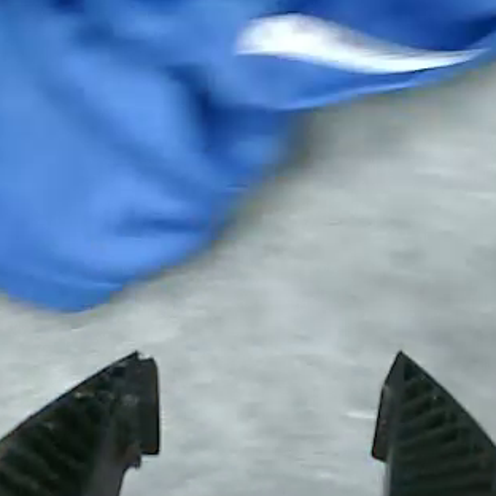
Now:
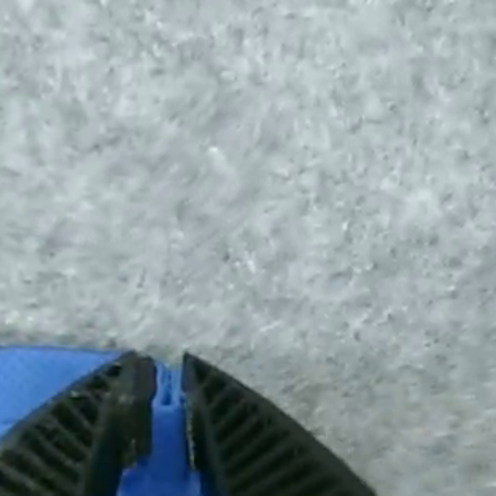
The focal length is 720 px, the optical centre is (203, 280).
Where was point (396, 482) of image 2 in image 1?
[443, 113]
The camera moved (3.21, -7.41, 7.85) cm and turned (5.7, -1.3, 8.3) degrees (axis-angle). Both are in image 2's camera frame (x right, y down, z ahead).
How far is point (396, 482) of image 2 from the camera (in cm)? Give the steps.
In image 1: (443, 113)
Lens distortion: small
Corrected for the turn = (443, 113) rotated by (-5.7, 1.3, -8.3) degrees = (435, 152)
Parallax in y = 152 - 482 = -330 px
Pixels from centre = 152 - 280 = -128 px
Depth = (focal length * move down - pixels from centre * move ahead) / parallax = (720 * (-7.41) - (-128) * 7.85) / (-330) = (-5335.2 - (-1004.8)) / (-330) = -4330.4 / (-330) = 13.1 cm
